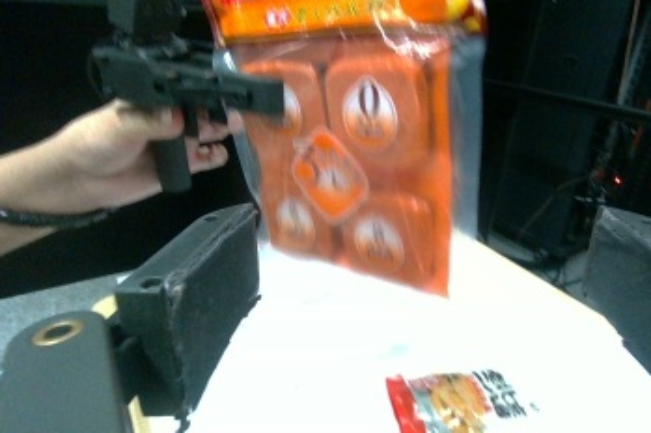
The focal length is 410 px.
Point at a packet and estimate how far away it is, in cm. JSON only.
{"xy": [359, 165], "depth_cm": 24.6}
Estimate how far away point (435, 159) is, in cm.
22.9
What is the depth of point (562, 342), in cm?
50.0
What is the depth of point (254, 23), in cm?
24.3
